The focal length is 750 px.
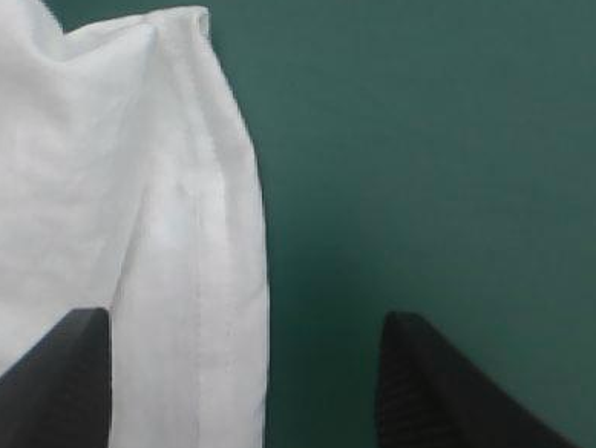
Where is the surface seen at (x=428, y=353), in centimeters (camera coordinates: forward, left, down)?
(10.6, -1.7, 1.7)

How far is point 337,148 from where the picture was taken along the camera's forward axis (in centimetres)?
20.4

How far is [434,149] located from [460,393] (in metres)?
0.12

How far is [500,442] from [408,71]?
137mm

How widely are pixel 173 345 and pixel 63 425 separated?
0.10 metres

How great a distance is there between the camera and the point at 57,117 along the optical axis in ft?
0.68

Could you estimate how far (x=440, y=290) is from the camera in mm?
200

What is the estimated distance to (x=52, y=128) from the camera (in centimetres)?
20.6

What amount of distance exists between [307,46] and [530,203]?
2.83 inches

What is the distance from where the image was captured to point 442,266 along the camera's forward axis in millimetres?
201

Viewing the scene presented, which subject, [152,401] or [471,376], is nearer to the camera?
[471,376]

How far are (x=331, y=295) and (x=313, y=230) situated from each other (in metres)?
0.02

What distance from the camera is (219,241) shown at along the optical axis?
0.659 feet

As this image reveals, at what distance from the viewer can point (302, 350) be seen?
0.20 m

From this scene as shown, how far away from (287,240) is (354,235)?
0.02 meters

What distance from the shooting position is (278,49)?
8.16 inches

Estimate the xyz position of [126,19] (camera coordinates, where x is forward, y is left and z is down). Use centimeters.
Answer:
(20.8, 4.8, -5.8)

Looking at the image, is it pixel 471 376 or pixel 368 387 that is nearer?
pixel 471 376

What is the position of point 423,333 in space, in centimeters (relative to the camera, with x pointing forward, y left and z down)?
(11.3, -1.8, 1.6)

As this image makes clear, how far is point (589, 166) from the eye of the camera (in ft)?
0.67
